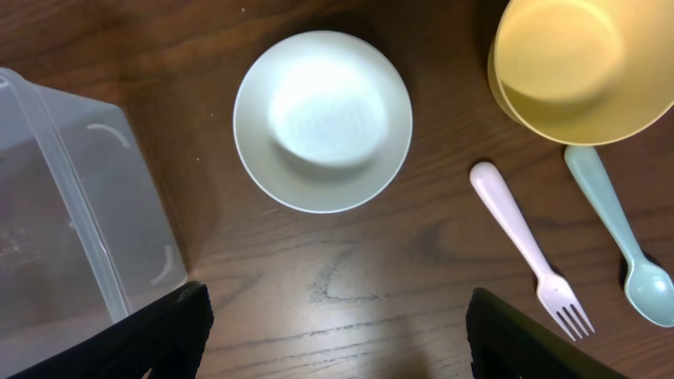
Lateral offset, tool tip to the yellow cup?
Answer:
right 18.3 cm
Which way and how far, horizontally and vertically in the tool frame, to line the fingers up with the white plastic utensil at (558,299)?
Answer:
right 18.1 cm, down 12.5 cm
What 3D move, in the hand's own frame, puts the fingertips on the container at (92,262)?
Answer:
left 14.0 cm, down 4.9 cm, forward 8.7 cm
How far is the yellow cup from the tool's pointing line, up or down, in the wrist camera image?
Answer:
up 4.9 cm
